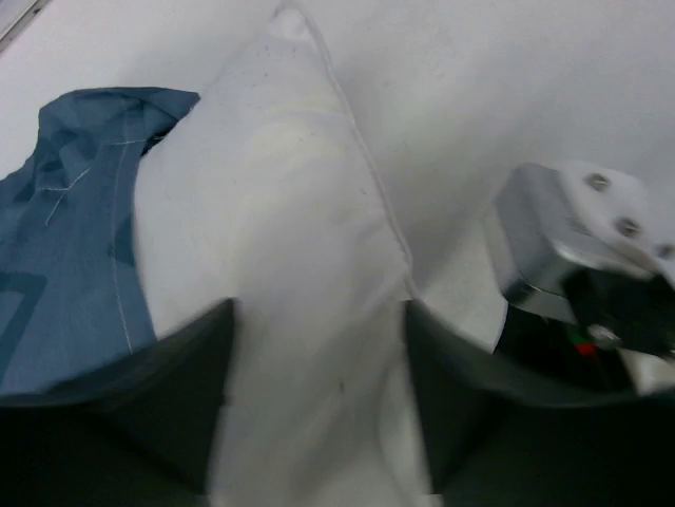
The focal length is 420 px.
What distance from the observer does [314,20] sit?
36.9cm

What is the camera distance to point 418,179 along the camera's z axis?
0.38 meters

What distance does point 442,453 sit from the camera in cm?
10.0

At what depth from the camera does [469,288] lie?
38.4 centimetres

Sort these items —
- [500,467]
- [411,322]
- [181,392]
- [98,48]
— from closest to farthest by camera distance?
[500,467] → [181,392] → [411,322] → [98,48]

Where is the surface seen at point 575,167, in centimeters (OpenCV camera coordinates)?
(7.6, -2.8, 13.1)

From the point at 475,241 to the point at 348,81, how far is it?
18.5 centimetres

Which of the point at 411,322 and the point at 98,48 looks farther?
the point at 98,48

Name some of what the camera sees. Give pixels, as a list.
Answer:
- pillowcase (264, 201)

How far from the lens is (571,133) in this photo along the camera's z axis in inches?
14.94

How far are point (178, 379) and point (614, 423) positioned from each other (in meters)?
0.09

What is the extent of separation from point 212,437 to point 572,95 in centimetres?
41.2

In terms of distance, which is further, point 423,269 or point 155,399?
point 423,269

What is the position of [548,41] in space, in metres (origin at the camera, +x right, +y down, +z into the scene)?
(0.194, -0.194, 0.374)

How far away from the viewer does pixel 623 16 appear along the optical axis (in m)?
0.37

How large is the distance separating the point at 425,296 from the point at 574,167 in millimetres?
261

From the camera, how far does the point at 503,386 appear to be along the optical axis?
73 mm

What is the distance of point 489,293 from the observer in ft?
1.26
